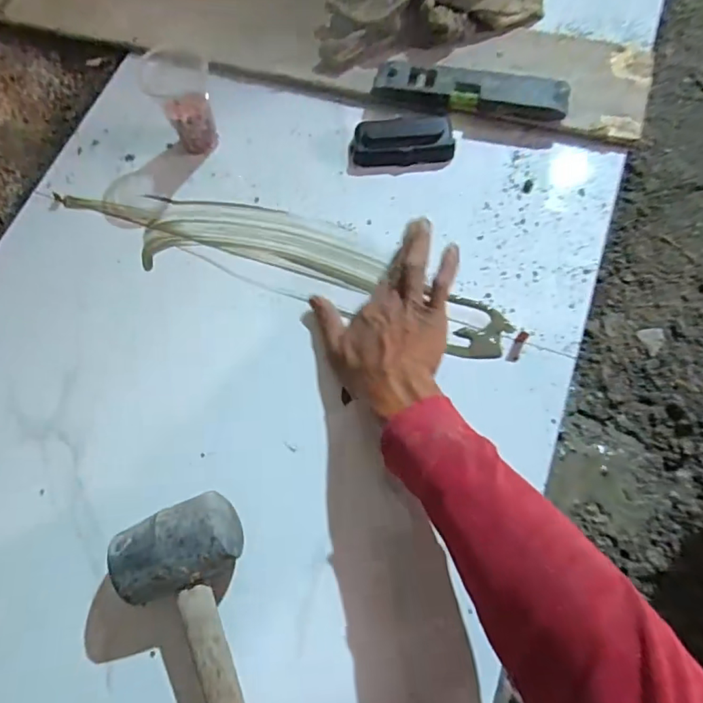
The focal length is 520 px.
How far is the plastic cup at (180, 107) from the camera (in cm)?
56.2
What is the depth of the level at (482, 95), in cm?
57.3
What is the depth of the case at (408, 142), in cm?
56.7
